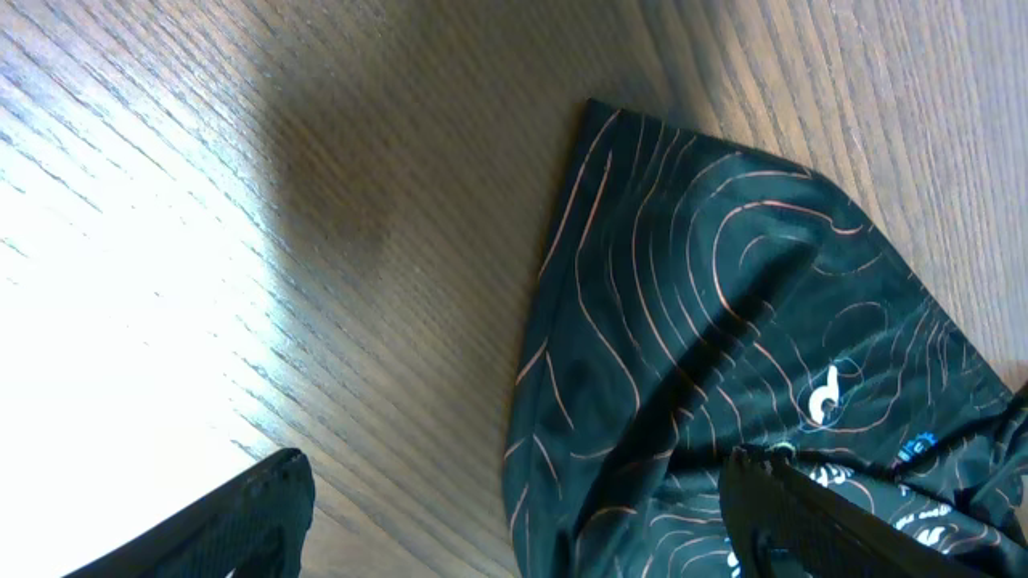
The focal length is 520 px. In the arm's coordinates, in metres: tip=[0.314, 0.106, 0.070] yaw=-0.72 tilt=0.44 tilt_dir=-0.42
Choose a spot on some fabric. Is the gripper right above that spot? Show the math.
Fabric: at (741, 326)
Where the gripper would land: (408, 316)
Error right in the image: about 0.137 m
Error up in the image: about -0.022 m
Image right, in the arm's axes = (cos(yaw), sin(yaw)) = (cos(-0.72), sin(-0.72)) = (0.752, -0.659)
Image up, in the arm's axes = (-sin(yaw), cos(yaw)) = (0.659, 0.752)
Move = error right * image right + error up * image up = 0.137 * (0.752, -0.659) + (-0.022) * (0.659, 0.752) = (0.089, -0.107) m
Target = tip + move = (0.314, 0.106) + (0.089, -0.107) = (0.403, -0.001) m
Length of the move = sqrt(0.089^2 + (-0.107)^2) = 0.139 m
Lined up (within 0.02 m)? 0.139 >= 0.02, so no
